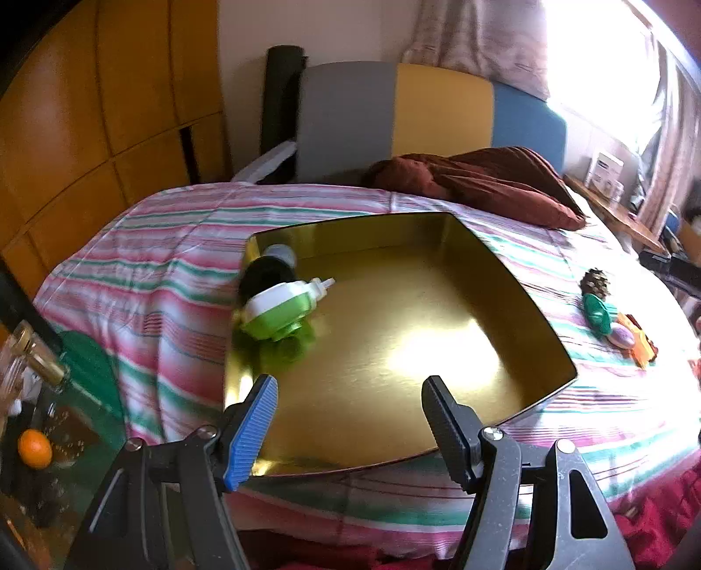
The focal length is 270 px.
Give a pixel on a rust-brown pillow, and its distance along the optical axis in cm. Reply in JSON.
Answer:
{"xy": [482, 180], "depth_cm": 47.7}

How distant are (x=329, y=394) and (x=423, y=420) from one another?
0.275ft

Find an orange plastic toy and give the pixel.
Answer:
(642, 346)

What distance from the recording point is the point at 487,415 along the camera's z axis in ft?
0.667

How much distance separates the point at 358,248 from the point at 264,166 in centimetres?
58.9

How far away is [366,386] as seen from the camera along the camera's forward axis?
8.99 inches

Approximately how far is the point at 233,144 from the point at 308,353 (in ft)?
4.768

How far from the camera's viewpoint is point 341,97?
80.2 centimetres

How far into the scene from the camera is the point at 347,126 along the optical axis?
863mm

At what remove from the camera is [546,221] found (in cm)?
44.9

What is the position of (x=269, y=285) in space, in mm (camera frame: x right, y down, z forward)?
(-84, -23, 281)

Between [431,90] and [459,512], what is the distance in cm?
113.6

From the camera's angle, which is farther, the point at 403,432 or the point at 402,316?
the point at 402,316

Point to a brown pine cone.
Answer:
(596, 280)

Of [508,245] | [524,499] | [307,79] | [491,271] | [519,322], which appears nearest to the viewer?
[524,499]

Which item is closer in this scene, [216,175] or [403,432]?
[403,432]

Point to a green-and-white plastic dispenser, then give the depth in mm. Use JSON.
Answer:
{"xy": [276, 312], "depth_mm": 223}

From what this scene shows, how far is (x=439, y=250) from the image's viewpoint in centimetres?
36.8

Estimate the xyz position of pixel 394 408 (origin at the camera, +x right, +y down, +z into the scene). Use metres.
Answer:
(0.039, 0.086, 0.214)

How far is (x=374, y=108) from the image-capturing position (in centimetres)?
80.6

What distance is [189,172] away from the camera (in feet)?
3.138
